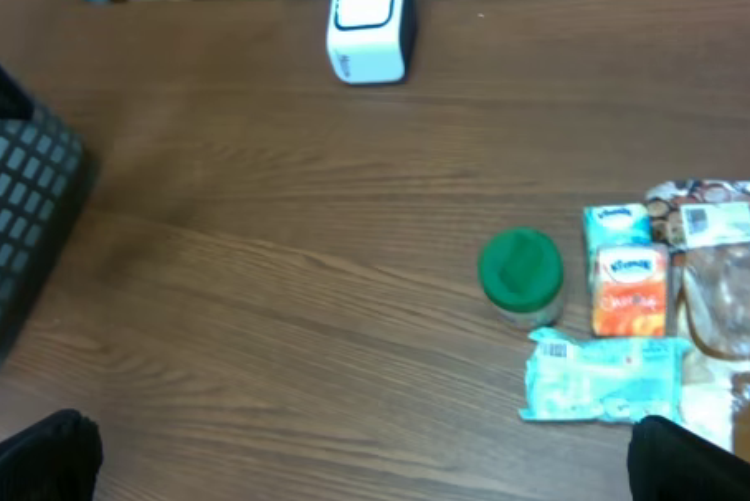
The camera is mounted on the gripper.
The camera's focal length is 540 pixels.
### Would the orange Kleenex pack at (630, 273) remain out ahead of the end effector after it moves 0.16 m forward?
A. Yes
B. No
A.

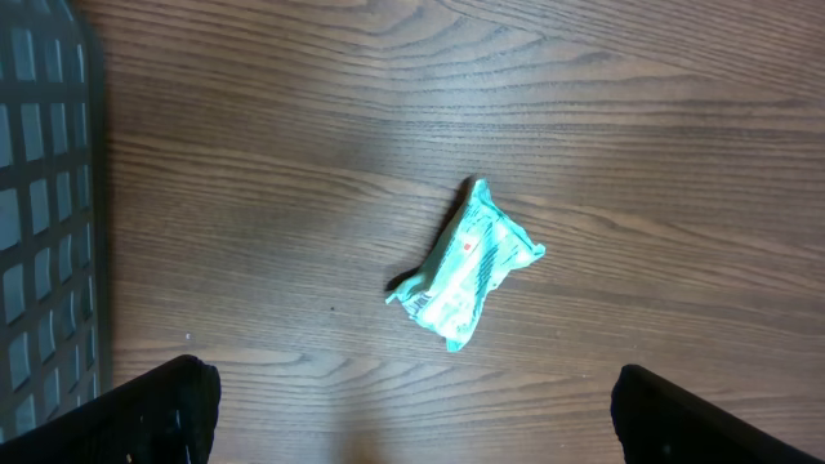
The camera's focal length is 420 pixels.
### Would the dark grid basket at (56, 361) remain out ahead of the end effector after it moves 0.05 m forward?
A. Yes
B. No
A.

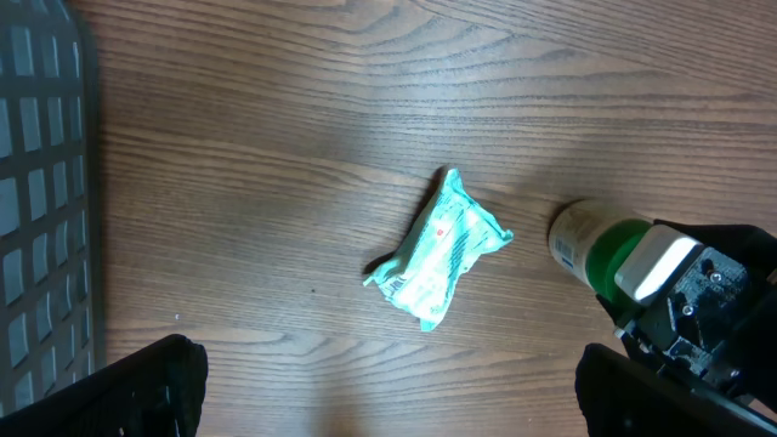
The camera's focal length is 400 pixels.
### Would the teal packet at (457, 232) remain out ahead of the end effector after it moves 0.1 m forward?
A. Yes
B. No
A.

